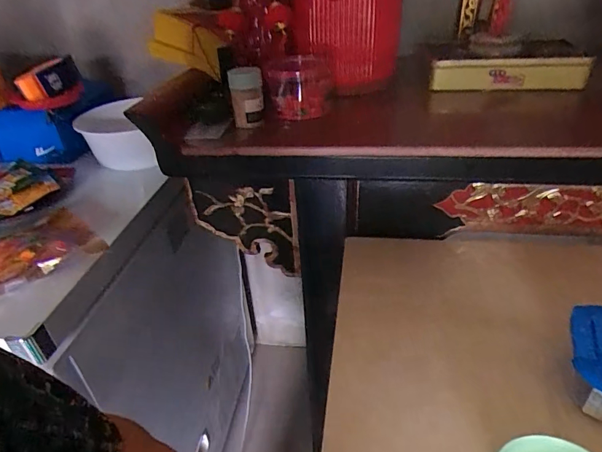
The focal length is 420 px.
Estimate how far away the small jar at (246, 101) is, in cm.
62.9
